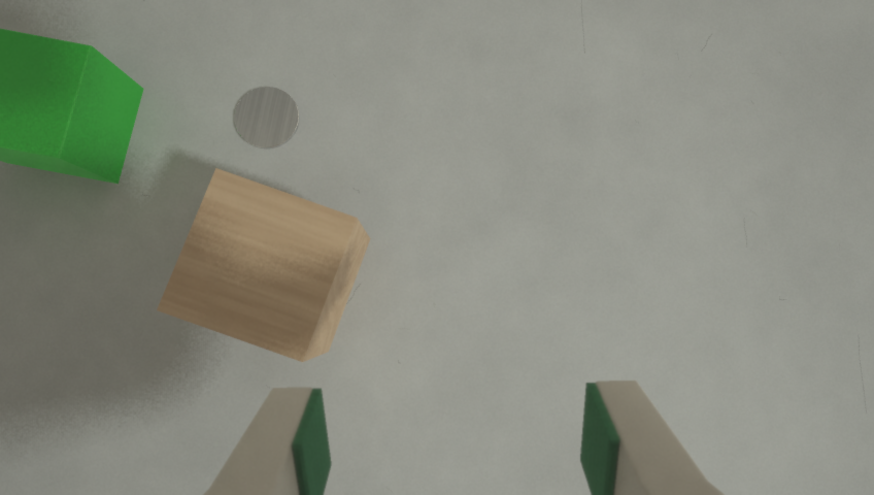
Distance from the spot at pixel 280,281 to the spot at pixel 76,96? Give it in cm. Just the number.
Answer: 9.3
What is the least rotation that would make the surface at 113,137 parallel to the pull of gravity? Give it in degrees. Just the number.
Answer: 0
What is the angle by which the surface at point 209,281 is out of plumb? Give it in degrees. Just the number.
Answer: 90
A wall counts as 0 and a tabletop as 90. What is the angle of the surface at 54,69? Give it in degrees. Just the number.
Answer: 90
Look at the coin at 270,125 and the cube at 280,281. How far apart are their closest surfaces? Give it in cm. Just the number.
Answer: 2.0
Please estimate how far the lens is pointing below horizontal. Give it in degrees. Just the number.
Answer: 83
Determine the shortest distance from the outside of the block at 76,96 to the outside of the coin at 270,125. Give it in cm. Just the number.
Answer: 3.7
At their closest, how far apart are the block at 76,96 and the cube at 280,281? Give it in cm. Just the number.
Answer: 5.2
